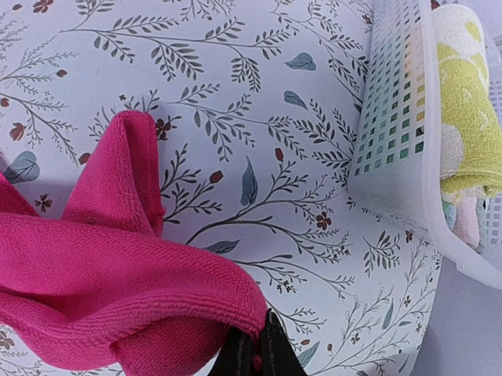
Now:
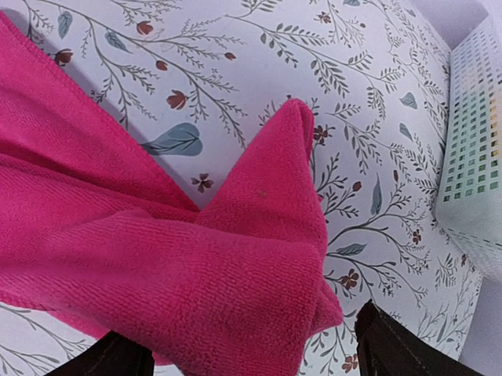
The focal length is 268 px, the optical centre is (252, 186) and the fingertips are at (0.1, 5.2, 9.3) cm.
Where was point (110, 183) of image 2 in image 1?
out of view
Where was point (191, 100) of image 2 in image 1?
[28, 128]
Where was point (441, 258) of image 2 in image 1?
[371, 238]
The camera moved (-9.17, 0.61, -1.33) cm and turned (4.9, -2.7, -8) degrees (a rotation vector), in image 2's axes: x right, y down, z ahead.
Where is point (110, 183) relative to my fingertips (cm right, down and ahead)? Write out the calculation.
Same point in image 1: out of view, so can't triangulate
Estimated depth: about 11.9 cm
Right of the camera: about -7.0 cm
Down from the camera: about -0.1 cm
Offset = (right, down, depth) - fingertips = (-7.0, -0.1, 11.9) - (0.1, 5.2, 9.3) = (-7.1, -5.3, 2.6) cm
Between the fingers? no
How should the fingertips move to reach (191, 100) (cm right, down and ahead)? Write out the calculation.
Same point in image 1: (28, 128)
Lens distortion: too large to triangulate
Estimated depth: about 14.5 cm
Right of the camera: about -3.5 cm
Down from the camera: about -4.9 cm
Offset = (right, down, depth) - fingertips = (-3.5, -4.9, 14.5) - (0.1, 5.2, 9.3) = (-3.6, -10.1, 5.2) cm
Between the fingers? no
